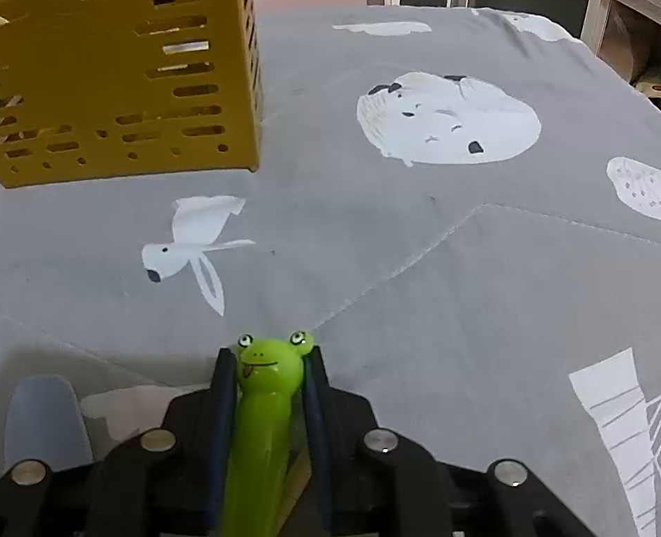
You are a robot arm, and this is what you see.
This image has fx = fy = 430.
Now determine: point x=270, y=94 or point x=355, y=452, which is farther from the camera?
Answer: That's point x=270, y=94.
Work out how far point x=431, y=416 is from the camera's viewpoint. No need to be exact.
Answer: It's roughly 12 centimeters from the lens.
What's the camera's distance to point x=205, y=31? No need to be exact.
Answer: Looks like 14 centimeters.
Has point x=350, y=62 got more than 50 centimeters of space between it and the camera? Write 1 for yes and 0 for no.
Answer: 0
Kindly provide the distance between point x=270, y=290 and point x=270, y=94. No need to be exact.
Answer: Around 14 centimeters.
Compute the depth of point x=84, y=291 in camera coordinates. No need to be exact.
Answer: It's roughly 15 centimeters from the lens.
